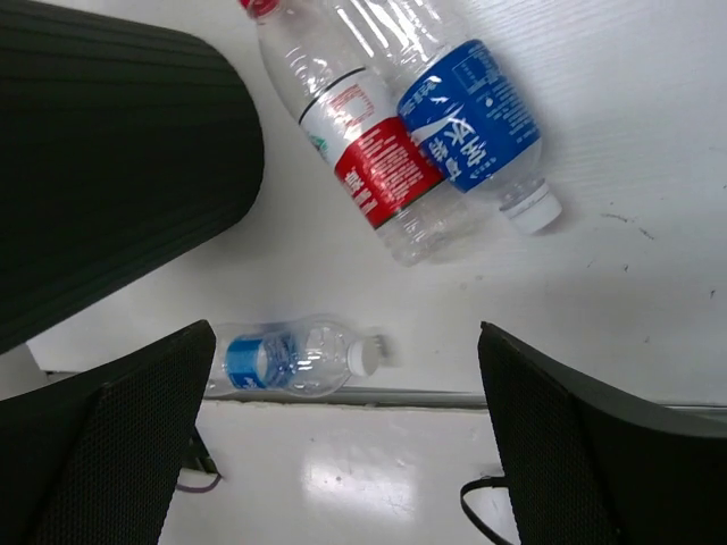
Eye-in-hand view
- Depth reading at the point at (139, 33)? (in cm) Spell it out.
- Thirty centimetres
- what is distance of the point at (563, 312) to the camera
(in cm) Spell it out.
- Thirty-three centimetres
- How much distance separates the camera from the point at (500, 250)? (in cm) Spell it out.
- Thirty-three centimetres
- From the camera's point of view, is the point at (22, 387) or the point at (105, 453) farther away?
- The point at (22, 387)
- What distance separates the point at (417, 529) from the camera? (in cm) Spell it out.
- Forty-eight centimetres
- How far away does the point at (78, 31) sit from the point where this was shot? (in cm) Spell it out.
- Twenty-six centimetres
